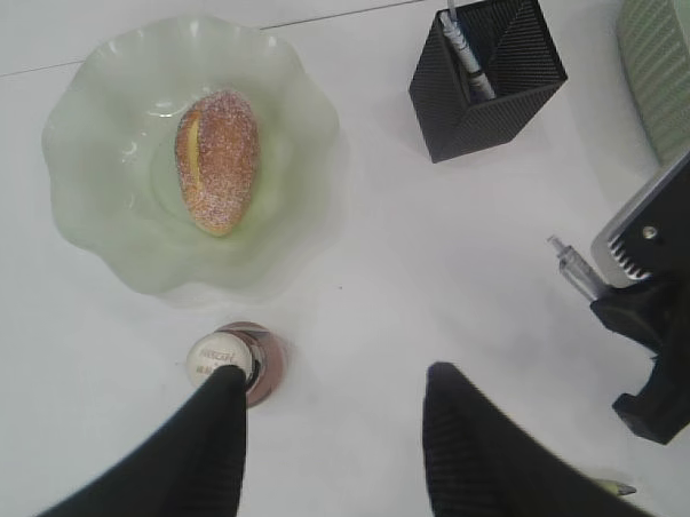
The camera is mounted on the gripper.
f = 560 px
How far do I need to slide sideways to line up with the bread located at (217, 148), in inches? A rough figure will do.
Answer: Should be 3 inches left.
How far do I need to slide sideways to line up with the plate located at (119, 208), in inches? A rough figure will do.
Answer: Should be 7 inches left.
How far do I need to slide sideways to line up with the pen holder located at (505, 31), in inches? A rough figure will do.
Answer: Should be 5 inches right.
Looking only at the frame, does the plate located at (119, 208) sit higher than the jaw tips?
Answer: Yes.
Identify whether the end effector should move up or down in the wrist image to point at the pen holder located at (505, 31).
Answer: Head up to aim at the pen holder located at (505, 31).
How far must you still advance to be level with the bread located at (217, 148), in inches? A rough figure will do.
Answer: 12 inches forward.
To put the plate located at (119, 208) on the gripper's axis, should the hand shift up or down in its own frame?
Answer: To aim directly at the plate located at (119, 208), the end effector must shift, in its own frame, down.
